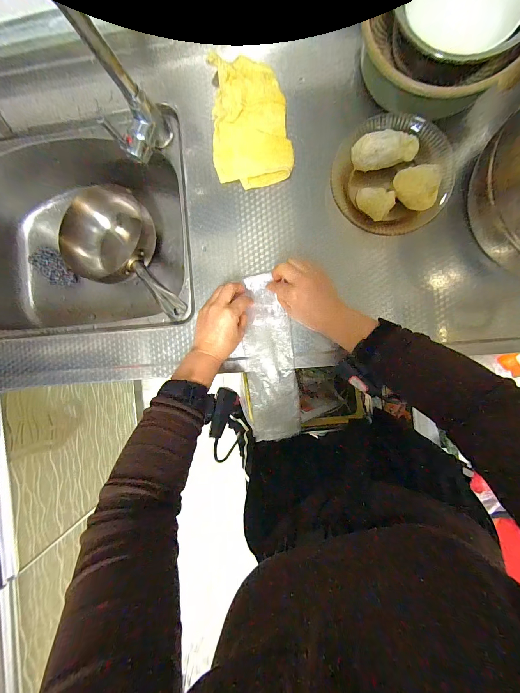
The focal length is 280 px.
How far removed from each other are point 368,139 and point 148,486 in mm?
548

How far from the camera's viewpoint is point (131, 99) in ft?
1.42

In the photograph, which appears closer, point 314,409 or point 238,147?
point 238,147

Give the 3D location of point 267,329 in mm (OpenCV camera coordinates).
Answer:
(14, -30, 489)

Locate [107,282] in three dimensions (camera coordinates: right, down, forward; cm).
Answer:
(-37.0, -15.5, 68.6)

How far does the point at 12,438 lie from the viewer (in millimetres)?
680

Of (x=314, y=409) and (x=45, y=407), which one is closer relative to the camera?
(x=314, y=409)

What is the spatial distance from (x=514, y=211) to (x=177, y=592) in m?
0.57

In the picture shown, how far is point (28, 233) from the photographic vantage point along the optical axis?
70.8 centimetres

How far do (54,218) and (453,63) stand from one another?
2.820 ft

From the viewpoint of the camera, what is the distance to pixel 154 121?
48.2 cm

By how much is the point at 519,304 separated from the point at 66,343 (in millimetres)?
887

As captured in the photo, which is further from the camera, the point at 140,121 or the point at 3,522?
the point at 3,522

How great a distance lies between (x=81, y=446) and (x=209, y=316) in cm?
76.9

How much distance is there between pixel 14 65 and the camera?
0.50 meters

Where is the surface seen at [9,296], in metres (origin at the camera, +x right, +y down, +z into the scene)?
(-0.621, -0.124, 0.704)

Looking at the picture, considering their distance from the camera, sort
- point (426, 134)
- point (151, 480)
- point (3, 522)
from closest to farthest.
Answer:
point (151, 480) < point (426, 134) < point (3, 522)

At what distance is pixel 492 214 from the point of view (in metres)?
0.39

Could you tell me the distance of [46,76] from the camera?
51.9cm

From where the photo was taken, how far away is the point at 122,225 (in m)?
0.70

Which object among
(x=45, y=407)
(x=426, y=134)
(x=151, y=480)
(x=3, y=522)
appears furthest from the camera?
(x=45, y=407)

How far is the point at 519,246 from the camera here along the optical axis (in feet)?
1.25

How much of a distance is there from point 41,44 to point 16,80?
0.08 meters
